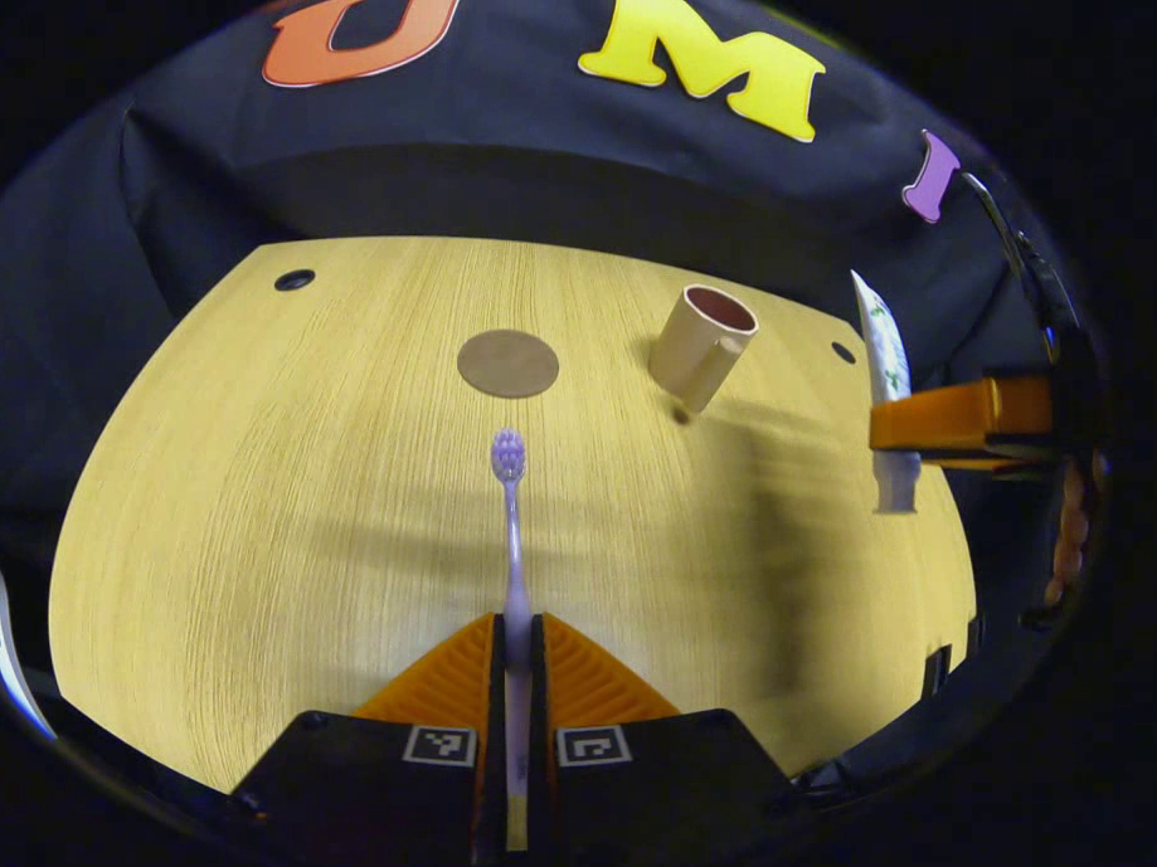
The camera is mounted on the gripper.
Between the light wooden desk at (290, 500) and the round brown coaster, the greater distance from the camera belongs to the round brown coaster.
The camera sees the beige cup at a depth of 30 cm.
The width across the round brown coaster works out to 9 cm.
